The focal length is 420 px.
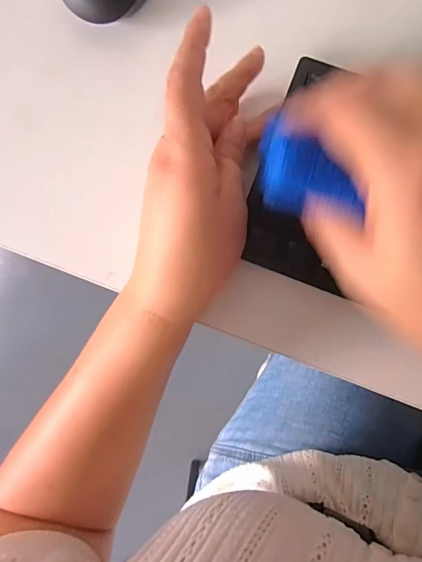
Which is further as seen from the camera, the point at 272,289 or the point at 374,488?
the point at 374,488

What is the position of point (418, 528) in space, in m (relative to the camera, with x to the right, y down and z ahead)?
(0.174, 0.207, 0.341)

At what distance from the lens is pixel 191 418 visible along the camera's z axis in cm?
76.8

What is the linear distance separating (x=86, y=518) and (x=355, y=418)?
0.284 metres

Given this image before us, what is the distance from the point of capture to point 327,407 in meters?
0.452

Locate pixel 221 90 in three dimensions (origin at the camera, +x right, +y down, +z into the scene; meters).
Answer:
(0.007, -0.109, 0.240)

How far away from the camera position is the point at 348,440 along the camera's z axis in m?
0.439

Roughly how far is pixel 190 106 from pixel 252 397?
0.390 meters

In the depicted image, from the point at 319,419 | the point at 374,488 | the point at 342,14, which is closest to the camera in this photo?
the point at 342,14

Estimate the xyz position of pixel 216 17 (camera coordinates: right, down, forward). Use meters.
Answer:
(0.005, -0.171, 0.272)

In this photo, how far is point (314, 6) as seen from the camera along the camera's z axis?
10.52 inches

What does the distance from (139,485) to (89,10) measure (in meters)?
0.701

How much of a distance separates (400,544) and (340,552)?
13.1 centimetres

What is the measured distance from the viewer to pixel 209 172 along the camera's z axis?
21.3cm

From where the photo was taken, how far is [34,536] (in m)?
0.259

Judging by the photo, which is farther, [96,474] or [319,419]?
[319,419]

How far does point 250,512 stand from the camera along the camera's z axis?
0.248m

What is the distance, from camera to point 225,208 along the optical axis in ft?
0.709

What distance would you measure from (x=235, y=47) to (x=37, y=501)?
312mm

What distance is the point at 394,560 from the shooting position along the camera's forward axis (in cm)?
23.8

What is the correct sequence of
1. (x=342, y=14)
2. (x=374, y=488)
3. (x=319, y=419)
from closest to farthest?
(x=342, y=14), (x=374, y=488), (x=319, y=419)
